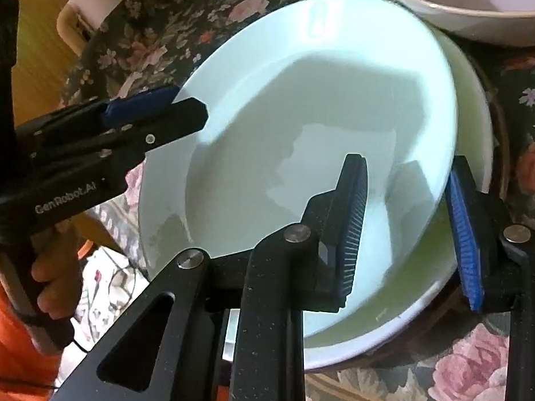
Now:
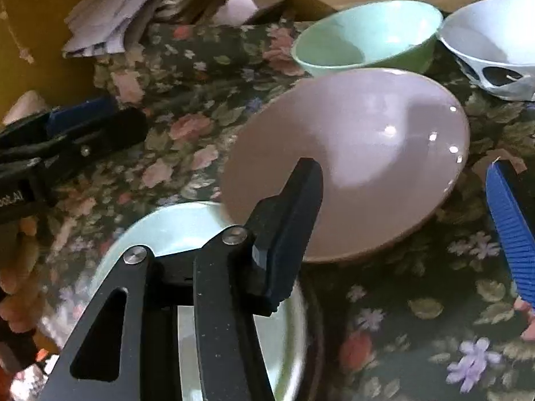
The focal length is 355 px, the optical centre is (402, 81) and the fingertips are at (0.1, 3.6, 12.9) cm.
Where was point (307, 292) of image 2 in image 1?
[480, 75]
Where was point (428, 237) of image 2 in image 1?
out of view
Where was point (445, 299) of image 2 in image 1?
out of view
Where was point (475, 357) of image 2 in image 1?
out of view
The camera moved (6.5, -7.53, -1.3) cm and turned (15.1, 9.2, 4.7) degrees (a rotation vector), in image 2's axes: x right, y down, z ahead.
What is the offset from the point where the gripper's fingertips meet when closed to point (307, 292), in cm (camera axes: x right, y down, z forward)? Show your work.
Same point in image 1: (480, 75)
Lens distortion: too large to triangulate
Depth ≈ 16.6 cm
Right of the camera ≈ -5.3 cm
Down from the camera ≈ 11.7 cm
From the fingertips = (right, down, depth) − fingertips = (-5.3, 11.7, 16.6) − (0.1, 3.6, 12.9) = (-5.4, 8.1, 3.7) cm
Would the fingertips close on that exact spot? no
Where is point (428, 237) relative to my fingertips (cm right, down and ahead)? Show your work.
Same point in image 1: out of view, so can't triangulate
Depth ≈ 20.4 cm
Right of the camera ≈ 1.6 cm
Down from the camera ≈ 9.6 cm
From the fingertips = (right, down, depth) − fingertips = (1.6, 9.6, 20.4) − (0.1, 3.6, 12.9) = (1.5, 6.0, 7.5) cm
Would the fingertips close on that exact spot? no
